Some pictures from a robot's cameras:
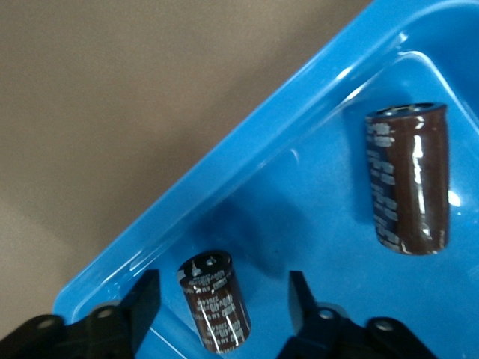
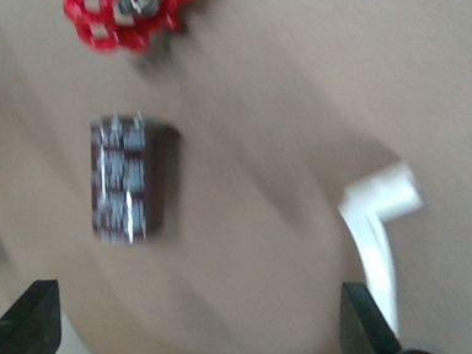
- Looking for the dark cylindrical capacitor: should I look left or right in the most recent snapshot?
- left
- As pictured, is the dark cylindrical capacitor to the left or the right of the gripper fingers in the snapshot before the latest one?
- right
